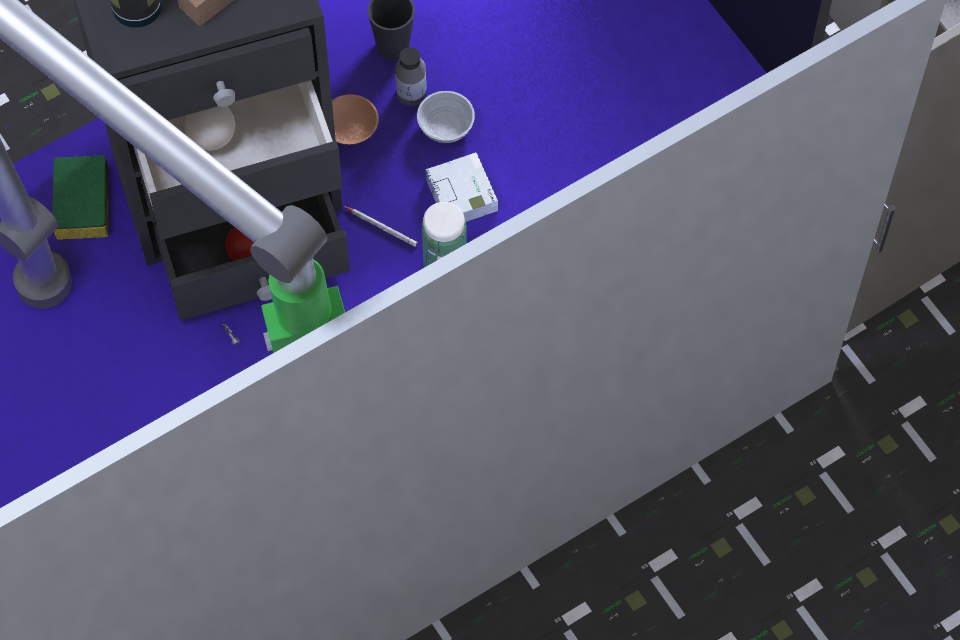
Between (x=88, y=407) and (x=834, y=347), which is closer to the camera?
(x=88, y=407)

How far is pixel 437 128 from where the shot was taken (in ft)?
12.080

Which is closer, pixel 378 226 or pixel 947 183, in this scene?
pixel 378 226

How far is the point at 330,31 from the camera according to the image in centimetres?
375.9

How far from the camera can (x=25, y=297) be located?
3.533 m

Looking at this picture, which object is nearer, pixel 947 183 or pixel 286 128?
pixel 286 128

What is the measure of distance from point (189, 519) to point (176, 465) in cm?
16.8

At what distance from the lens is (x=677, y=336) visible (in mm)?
3595

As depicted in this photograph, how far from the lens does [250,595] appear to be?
3.448 meters

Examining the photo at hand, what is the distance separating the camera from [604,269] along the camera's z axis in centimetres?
323.9

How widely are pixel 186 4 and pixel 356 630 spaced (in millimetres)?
1105

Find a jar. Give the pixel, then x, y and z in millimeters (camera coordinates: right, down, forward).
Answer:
(442,231), at (-51, -120, 3459)

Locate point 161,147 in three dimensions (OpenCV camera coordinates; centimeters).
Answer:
(-35.5, -19.2, 283.9)

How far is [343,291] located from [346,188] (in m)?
0.165

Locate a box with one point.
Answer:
(463,186)

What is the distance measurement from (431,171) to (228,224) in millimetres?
297

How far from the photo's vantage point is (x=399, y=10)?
3704 mm

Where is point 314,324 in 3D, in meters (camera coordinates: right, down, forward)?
(-0.192, 0.005, 2.956)

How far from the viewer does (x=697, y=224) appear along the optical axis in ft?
10.819
